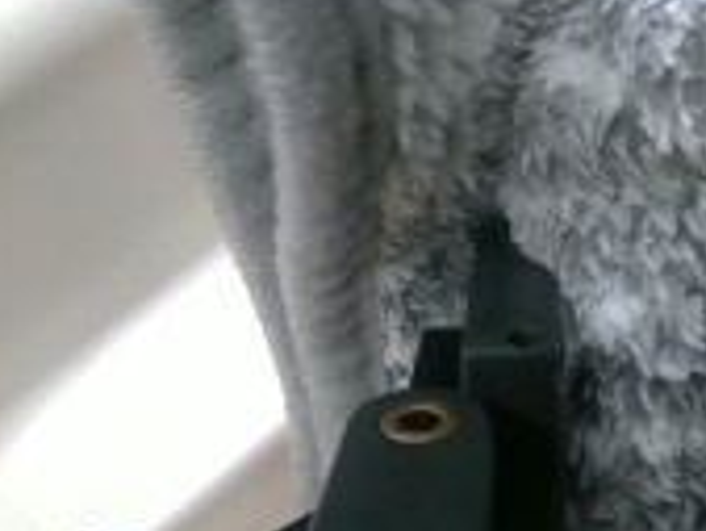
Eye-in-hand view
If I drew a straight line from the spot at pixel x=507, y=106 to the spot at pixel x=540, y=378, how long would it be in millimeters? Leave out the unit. 28
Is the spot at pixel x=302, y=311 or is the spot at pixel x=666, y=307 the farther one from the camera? spot at pixel x=302, y=311
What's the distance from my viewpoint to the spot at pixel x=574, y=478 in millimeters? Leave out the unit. 84
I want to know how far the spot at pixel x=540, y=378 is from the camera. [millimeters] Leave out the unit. 76
